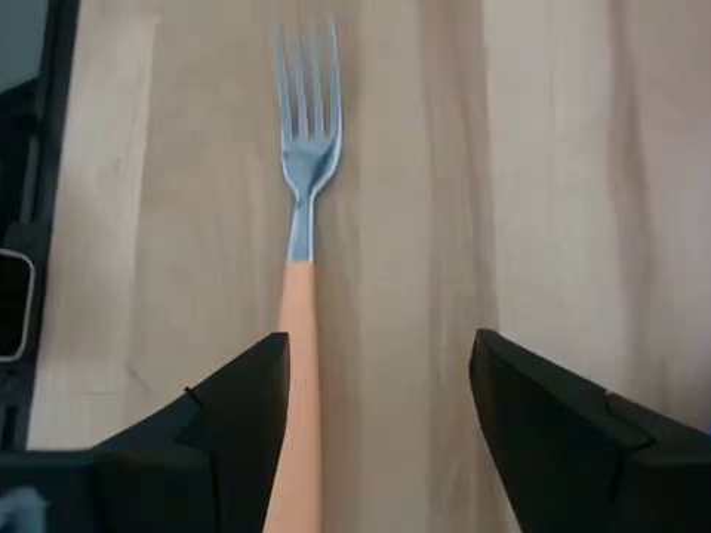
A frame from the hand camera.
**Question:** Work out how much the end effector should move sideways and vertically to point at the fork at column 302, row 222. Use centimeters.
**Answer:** Left 2.2 cm and up 0.9 cm

